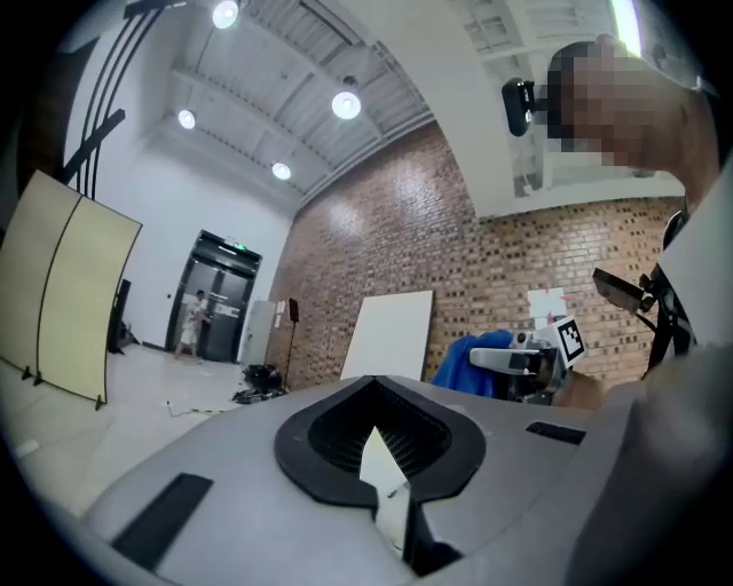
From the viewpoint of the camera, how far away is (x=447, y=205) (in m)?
1.975

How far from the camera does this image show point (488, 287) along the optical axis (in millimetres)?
1425

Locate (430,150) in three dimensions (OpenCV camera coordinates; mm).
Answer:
(1042, -2544, 2542)

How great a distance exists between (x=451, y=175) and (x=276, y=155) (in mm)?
5536

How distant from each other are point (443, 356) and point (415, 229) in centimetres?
158.8

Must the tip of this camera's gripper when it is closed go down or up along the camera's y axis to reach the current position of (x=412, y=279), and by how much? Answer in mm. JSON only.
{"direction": "up", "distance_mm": 185}

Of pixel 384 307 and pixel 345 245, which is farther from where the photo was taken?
pixel 345 245

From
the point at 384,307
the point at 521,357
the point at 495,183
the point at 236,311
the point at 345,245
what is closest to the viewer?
the point at 521,357

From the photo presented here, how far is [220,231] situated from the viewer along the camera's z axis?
399.3 cm

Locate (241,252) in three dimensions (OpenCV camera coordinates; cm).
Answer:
(-401.0, -119.1, 451.9)

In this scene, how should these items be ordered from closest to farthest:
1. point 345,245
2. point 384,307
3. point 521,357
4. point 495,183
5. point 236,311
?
point 521,357
point 495,183
point 384,307
point 345,245
point 236,311

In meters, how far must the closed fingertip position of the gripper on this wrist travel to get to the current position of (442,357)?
1.629

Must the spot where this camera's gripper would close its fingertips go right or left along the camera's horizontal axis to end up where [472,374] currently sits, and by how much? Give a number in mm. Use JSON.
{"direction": "right", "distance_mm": 128}

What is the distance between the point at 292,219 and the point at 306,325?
4.572 m

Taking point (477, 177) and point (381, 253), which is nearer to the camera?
point (477, 177)

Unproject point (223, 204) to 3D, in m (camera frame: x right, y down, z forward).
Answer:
(-4.503, -2.648, 3.998)

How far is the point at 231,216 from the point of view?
4.216 meters

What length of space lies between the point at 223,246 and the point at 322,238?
3.261 metres

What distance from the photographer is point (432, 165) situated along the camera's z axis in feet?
7.795

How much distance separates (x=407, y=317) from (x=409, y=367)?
1.655ft

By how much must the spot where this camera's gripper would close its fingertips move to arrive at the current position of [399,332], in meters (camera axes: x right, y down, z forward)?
(0.266, 0.368, 1.618)

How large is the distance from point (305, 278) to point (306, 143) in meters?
4.183

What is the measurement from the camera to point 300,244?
14.767 feet

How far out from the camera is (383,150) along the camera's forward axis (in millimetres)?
3596

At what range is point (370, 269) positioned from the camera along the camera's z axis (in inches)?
97.04

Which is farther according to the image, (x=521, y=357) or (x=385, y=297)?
(x=385, y=297)

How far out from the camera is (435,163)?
2.351m
